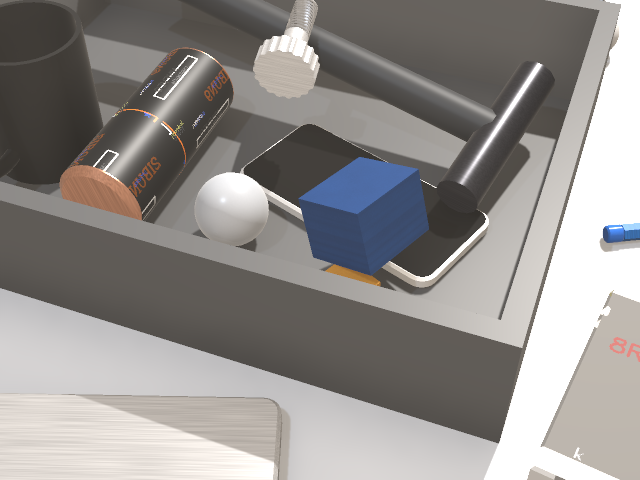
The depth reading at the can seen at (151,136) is 54.0 centimetres.
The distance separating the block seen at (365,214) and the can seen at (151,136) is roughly 15.0 centimetres.
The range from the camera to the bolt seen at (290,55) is 54.1 centimetres.
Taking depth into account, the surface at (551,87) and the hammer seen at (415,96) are 8.9 centimetres apart.
